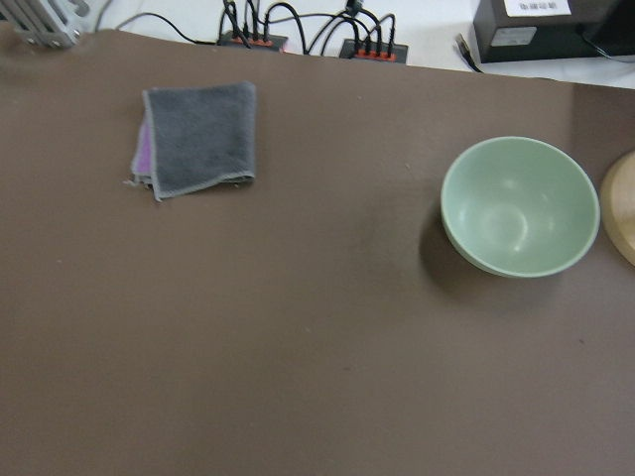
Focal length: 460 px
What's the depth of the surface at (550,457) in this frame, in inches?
15.1 in.

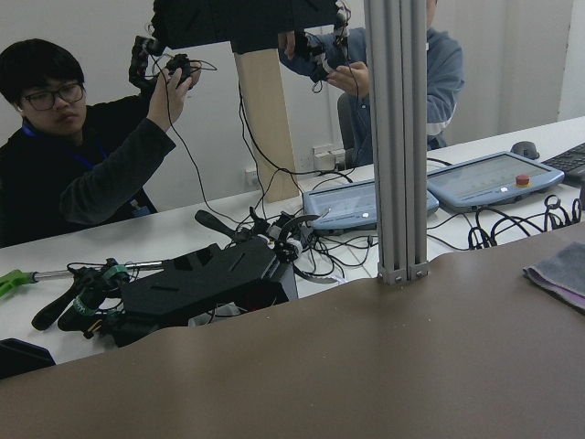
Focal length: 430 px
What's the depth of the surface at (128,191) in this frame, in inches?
40.6 in.

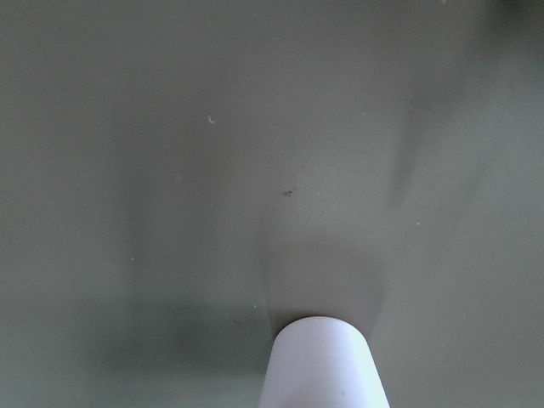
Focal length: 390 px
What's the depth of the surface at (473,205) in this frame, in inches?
7.5 in.

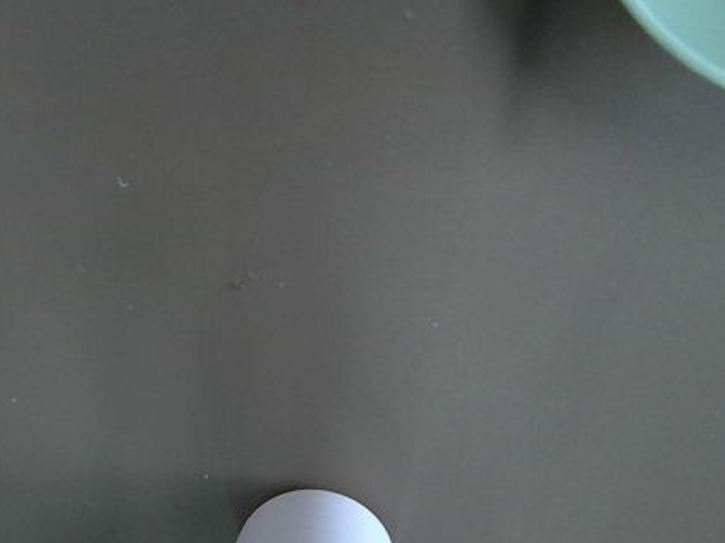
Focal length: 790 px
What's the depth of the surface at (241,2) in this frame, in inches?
9.1 in.

